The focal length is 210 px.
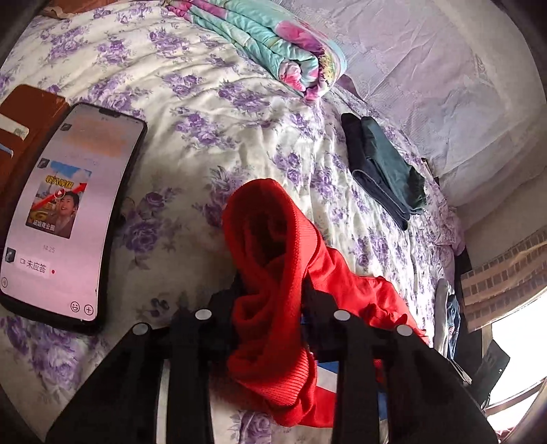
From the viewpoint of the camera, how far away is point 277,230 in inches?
4.55

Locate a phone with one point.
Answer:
(65,212)

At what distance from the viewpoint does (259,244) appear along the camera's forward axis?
11.6 centimetres

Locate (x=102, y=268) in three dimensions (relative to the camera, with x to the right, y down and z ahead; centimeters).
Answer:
(-8.4, 2.2, 7.8)

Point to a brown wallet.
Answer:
(21, 137)

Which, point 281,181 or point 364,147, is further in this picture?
point 364,147

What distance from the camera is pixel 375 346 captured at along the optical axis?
0.061 metres

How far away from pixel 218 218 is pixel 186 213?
0.021m

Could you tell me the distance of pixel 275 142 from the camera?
0.210 m

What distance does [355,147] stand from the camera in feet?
1.221

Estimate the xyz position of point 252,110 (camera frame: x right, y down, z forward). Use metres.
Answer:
(-0.023, -0.131, 0.216)

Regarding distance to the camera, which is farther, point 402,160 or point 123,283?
point 402,160

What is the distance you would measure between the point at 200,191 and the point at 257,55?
326mm

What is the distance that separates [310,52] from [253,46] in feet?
0.340

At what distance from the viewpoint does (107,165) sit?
0.318 feet

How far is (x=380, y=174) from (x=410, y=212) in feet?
0.481

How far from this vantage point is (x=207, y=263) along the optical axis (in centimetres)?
11.6

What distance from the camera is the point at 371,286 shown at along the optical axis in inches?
8.70

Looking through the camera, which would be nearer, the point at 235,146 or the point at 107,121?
the point at 107,121
